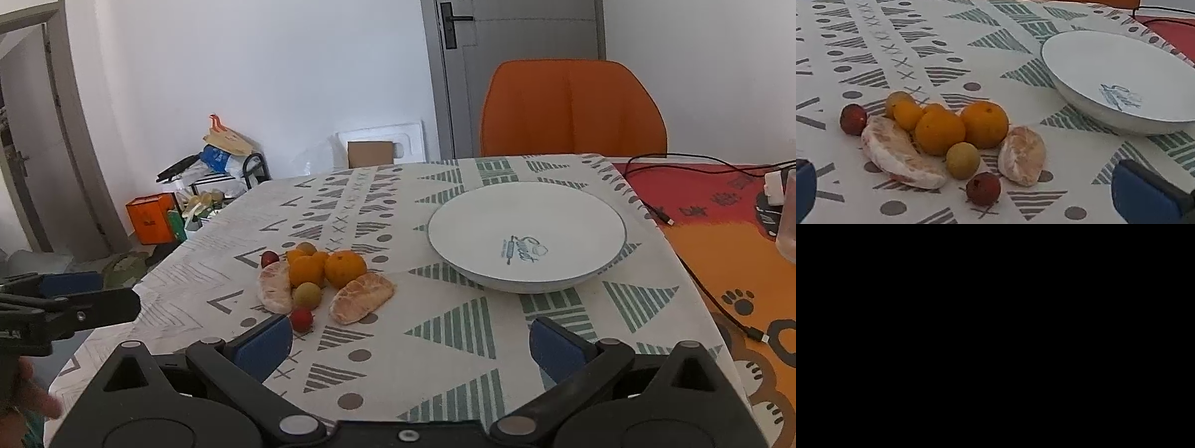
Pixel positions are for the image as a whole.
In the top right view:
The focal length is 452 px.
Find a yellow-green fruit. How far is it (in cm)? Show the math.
Position in the image: (962, 159)
Edges: (963, 142), (963, 180)
Span in the image = 180 - 142 = 38 px
Real span ~ 2.9 cm
Distance from the camera = focal length * real span / span in the image = 452 * 2.9 / 38 = 34.5 cm
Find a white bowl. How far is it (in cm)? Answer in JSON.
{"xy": [1130, 81], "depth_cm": 51.9}
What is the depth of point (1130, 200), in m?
0.123
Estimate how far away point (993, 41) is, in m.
0.574
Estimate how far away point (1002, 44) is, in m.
0.567
